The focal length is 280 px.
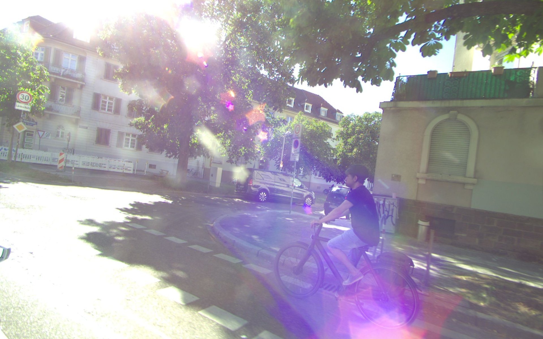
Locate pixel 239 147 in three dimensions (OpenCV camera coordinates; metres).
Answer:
(-2.43, -2.12, 20.36)

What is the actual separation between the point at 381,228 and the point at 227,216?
707 centimetres

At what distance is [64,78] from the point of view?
2629 centimetres

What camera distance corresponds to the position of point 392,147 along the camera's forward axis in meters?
9.12

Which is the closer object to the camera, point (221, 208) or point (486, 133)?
point (486, 133)

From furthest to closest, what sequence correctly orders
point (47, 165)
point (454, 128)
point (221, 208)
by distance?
point (47, 165) → point (221, 208) → point (454, 128)

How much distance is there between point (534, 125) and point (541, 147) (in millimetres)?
581

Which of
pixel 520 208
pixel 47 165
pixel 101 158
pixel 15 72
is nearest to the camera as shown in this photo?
pixel 520 208

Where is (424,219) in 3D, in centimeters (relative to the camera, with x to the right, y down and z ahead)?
(459, 125, 848)

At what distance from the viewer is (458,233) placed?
8029mm

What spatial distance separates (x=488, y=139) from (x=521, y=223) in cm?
230

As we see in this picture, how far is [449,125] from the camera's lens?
8.46 meters

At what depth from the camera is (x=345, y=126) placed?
97.0 ft

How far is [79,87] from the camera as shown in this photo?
27.4 m

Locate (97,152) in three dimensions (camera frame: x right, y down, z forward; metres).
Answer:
(-18.11, -2.43, 28.79)

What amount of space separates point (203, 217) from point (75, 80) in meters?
27.1

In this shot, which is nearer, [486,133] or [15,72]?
[486,133]

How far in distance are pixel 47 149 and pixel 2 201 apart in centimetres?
2499

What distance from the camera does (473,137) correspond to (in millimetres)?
8021

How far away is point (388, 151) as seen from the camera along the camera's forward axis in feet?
30.2

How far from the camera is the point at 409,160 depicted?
884 cm

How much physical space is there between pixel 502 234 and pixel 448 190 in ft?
5.38

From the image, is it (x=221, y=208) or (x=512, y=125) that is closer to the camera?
(x=512, y=125)
